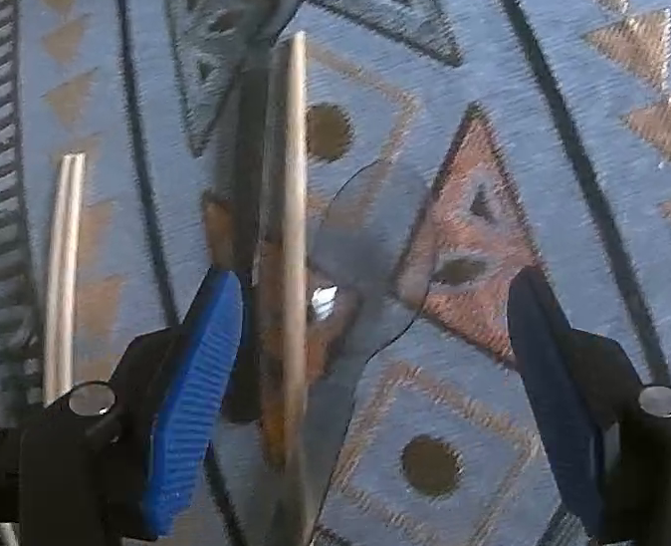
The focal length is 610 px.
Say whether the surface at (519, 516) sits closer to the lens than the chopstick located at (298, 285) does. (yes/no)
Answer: Yes
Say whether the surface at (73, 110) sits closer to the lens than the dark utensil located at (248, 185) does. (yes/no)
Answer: No
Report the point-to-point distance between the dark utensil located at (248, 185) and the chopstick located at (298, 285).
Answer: Around 3.5 centimetres
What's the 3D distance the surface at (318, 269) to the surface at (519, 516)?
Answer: Around 9.0 centimetres
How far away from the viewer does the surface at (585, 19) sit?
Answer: Around 15.5 centimetres
